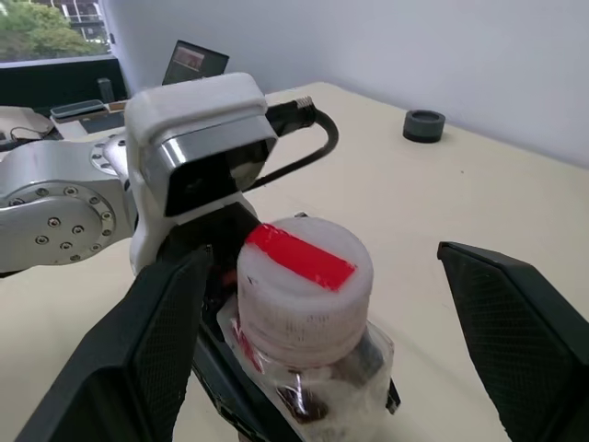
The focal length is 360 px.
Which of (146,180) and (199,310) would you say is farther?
(146,180)

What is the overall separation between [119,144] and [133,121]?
10.5 cm

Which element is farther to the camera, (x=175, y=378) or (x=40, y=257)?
(x=40, y=257)

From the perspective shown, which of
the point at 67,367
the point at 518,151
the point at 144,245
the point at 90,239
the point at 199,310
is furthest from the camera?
the point at 518,151

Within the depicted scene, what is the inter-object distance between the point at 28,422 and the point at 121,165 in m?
0.165

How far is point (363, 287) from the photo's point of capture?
105 mm

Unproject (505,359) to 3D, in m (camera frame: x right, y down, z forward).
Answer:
(0.044, 0.028, 0.074)

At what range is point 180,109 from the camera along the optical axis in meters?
0.115

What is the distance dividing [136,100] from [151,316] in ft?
0.257

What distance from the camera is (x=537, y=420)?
66mm

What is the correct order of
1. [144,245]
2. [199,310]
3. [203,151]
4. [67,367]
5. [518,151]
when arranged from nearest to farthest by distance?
[67,367] < [199,310] < [203,151] < [144,245] < [518,151]

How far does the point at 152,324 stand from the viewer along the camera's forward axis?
6.5 centimetres

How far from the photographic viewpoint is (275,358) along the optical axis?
11.1cm

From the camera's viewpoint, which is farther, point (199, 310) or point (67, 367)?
point (199, 310)

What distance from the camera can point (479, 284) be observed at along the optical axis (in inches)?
3.32

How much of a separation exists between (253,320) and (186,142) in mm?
59

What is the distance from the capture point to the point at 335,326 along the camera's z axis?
0.102 metres

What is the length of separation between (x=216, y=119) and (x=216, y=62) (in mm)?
1016

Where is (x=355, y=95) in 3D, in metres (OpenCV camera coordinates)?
(0.151, -0.291, 0.831)

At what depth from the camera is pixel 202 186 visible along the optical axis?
0.131 metres

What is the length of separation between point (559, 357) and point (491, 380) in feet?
0.073

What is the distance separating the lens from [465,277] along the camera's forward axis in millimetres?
91

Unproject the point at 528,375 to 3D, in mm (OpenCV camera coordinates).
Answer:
(45, 29, 67)
